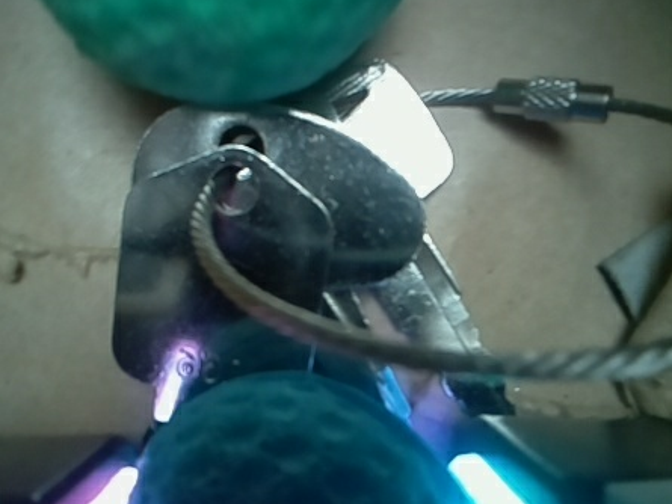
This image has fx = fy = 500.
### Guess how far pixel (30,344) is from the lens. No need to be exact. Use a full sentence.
From the lens, pixel (30,344) is about 5 cm away.

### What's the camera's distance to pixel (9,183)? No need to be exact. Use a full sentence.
The z-distance from the camera to pixel (9,183) is 5 cm.

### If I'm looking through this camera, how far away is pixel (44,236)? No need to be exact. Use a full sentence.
Pixel (44,236) sits 5 cm from the camera.

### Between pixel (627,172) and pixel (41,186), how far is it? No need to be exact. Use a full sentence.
Measured in 3D, the distance from pixel (41,186) to pixel (627,172) is 7 cm.

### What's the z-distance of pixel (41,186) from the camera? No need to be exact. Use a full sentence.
Looking through the camera, pixel (41,186) is about 5 cm away.

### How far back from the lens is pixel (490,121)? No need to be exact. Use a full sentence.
From the viewpoint of this photo, pixel (490,121) is 6 cm away.

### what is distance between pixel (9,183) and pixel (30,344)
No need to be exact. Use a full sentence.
A straight line from pixel (9,183) to pixel (30,344) would be 2 cm long.

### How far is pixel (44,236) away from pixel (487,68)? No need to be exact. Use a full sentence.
The distance of pixel (44,236) from pixel (487,68) is about 6 cm.

